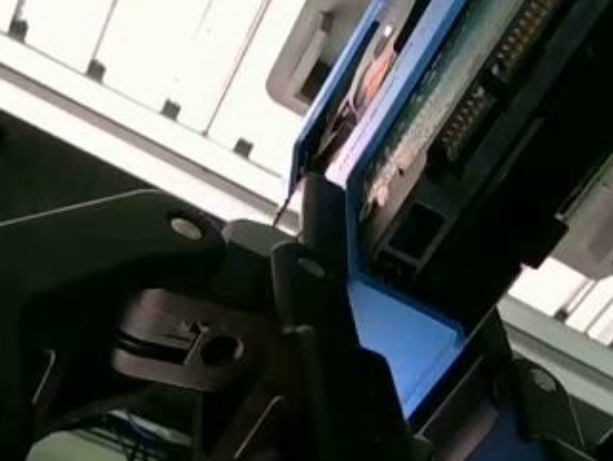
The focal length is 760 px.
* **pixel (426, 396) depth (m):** 0.136
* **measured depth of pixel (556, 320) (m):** 0.420
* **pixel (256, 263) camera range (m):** 0.119
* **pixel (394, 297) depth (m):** 0.129
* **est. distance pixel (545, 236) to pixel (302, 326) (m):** 0.050
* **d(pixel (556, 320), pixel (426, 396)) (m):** 0.309
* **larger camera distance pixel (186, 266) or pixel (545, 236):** pixel (545, 236)
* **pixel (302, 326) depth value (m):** 0.099
